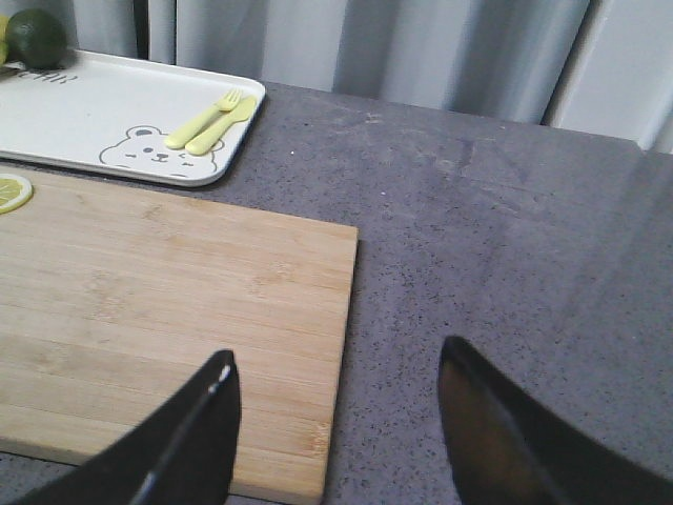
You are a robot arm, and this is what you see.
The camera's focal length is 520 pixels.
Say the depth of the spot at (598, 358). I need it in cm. Roughly 39.2 centimetres.
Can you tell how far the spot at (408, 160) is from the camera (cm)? Maybe 60.8 centimetres.
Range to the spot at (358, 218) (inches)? Depth: 19.7 inches.
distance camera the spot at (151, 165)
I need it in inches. 20.4 inches.
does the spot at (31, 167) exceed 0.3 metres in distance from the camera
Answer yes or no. yes
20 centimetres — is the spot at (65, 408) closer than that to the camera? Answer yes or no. no
